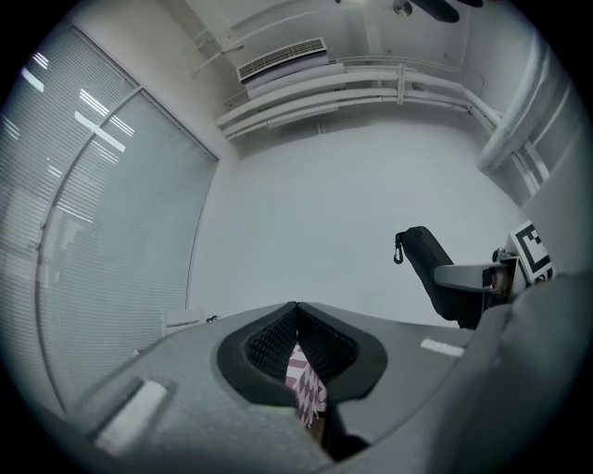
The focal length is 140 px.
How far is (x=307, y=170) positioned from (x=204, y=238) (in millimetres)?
1096

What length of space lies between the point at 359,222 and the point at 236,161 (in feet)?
5.022

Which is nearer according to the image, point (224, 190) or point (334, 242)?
point (334, 242)

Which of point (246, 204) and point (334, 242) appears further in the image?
point (246, 204)

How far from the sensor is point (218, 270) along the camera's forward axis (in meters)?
1.186

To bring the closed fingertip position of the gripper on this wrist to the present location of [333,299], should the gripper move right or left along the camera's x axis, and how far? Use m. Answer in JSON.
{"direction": "right", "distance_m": 0.227}

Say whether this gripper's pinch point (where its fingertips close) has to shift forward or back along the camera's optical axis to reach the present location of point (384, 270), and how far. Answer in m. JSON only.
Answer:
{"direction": "forward", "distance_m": 0.668}

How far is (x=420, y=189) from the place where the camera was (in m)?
0.825

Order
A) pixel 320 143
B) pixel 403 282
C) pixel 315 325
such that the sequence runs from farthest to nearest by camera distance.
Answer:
pixel 320 143
pixel 403 282
pixel 315 325

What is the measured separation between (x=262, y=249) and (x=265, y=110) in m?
1.366

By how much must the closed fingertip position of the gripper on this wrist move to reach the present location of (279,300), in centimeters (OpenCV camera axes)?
(-12.7, 40.7, 82.6)

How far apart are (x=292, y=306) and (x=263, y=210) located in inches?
46.48

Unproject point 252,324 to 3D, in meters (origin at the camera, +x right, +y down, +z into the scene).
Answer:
(-0.025, 0.052, 0.072)

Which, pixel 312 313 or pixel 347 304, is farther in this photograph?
pixel 347 304

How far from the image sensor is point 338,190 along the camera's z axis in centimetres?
103.7

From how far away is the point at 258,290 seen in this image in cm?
100.9

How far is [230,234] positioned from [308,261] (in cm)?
79.0

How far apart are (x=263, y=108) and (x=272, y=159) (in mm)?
550

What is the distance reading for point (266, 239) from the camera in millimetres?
1114

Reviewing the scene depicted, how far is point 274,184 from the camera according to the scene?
126.1 cm

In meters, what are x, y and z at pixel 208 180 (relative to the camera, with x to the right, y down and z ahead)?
(-0.839, -0.538, 1.170)

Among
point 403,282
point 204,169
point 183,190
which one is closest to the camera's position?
point 403,282

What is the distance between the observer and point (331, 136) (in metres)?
1.236

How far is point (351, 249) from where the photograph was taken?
0.885 meters

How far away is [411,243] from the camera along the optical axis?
7.15 inches

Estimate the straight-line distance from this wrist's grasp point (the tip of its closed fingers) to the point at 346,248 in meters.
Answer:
0.854

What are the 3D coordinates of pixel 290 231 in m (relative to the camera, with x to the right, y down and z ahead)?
(-0.043, -0.029, 1.065)
